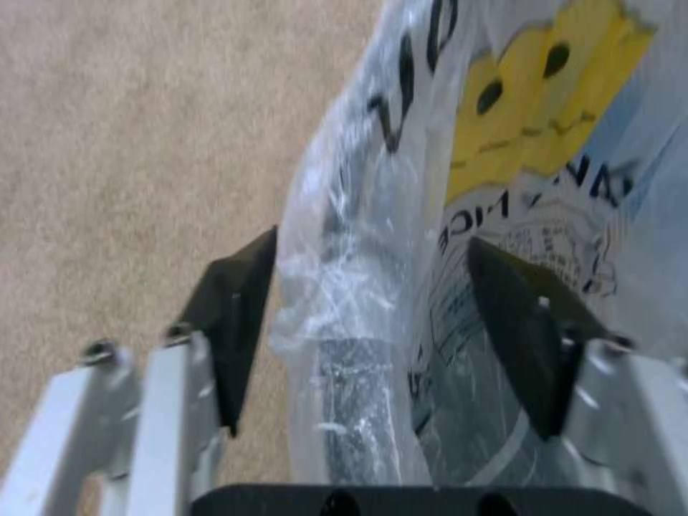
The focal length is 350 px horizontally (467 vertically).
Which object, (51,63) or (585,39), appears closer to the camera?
(585,39)

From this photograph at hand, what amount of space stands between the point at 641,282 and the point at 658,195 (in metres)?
0.039

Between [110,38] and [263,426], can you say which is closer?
[263,426]

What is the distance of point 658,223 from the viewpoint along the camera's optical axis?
0.596 ft

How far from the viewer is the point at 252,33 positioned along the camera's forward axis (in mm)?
423

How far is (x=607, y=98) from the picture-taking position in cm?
16.8

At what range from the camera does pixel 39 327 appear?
34.3cm

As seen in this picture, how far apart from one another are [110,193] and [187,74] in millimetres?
137

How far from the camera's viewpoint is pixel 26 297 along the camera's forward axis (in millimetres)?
353

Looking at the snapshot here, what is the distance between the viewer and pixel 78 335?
1.107 feet

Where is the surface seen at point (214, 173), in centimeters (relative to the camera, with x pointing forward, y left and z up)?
(37.3, 14.1, 7.0)

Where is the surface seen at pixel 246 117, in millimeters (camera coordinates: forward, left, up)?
(389, 111, 120)

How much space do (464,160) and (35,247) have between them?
43.7 cm

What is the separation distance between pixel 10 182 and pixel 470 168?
498 millimetres

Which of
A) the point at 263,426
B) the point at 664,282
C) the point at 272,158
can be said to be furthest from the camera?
the point at 272,158

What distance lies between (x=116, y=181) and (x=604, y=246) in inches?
17.67

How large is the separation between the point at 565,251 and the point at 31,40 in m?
0.642

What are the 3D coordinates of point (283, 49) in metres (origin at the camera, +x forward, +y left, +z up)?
(0.410, 0.074, 0.187)

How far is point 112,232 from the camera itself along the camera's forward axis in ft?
1.196

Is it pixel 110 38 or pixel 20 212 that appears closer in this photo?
pixel 20 212

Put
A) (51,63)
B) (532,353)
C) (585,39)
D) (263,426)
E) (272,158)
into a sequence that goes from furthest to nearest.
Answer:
(51,63) > (272,158) > (263,426) > (585,39) > (532,353)

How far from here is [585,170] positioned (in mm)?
194

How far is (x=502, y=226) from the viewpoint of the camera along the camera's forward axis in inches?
8.95
